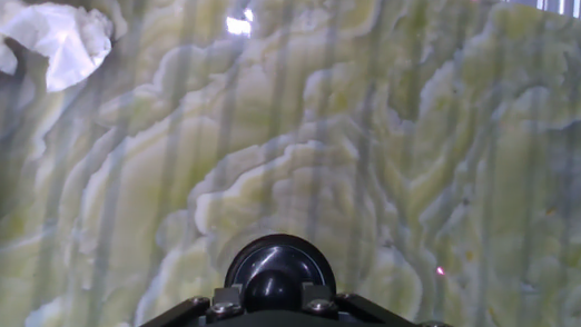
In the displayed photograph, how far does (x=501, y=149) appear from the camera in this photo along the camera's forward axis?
457 millimetres

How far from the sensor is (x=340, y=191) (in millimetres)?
423

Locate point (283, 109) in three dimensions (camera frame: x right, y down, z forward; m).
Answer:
(-0.006, -0.045, 0.416)

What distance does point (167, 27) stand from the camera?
399 millimetres

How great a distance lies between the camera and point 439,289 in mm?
437

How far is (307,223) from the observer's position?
1.365ft

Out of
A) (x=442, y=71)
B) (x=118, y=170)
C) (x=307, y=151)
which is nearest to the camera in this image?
(x=118, y=170)

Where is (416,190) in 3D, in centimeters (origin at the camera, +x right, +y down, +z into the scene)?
(10.9, 2.4, 43.8)

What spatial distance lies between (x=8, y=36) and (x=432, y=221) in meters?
0.368

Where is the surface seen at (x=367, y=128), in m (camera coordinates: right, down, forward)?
(0.066, -0.030, 0.431)

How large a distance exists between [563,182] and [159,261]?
0.366 metres

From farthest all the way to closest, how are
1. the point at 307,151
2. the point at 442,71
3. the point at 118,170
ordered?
the point at 442,71 → the point at 307,151 → the point at 118,170

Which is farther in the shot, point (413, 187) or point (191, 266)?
point (413, 187)

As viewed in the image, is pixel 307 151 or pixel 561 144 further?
pixel 561 144

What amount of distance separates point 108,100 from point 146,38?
58mm

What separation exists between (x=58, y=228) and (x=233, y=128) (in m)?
0.152

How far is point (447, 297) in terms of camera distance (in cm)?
43.9

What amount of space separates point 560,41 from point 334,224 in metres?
0.278

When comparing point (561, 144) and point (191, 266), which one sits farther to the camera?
point (561, 144)

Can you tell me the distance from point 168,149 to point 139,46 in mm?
85

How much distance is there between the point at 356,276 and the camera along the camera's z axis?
1.386 ft

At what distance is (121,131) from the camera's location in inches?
15.26

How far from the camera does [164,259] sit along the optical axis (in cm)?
39.0
